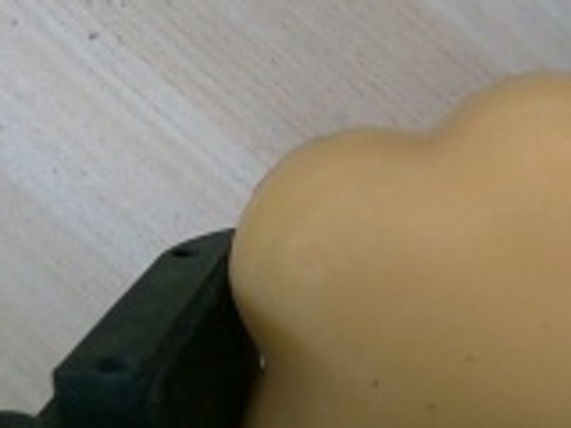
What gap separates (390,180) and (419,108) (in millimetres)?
77

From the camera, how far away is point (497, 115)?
0.077 meters

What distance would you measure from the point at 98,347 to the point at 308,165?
0.088 ft

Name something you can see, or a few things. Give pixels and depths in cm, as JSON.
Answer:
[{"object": "yellow-orange flower-shaped soap", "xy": [508, 351], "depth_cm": 7.2}]

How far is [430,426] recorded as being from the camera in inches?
2.96

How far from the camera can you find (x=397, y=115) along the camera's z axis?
0.153m

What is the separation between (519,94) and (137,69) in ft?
0.335

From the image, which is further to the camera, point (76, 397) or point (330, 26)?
point (330, 26)

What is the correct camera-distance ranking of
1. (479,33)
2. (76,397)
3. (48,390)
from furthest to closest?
(48,390), (479,33), (76,397)

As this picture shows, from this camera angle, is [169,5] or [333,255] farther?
[169,5]

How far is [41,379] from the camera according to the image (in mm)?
173

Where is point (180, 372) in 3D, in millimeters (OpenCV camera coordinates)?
(-9, 15, 76)

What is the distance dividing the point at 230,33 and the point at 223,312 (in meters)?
0.085

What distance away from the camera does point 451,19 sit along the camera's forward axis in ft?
0.489

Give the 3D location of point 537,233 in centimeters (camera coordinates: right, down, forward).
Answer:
(2.4, 0.2, 7.3)

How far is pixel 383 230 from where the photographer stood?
76 mm

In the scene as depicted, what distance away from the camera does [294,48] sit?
0.513ft

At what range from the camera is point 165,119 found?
0.163 meters
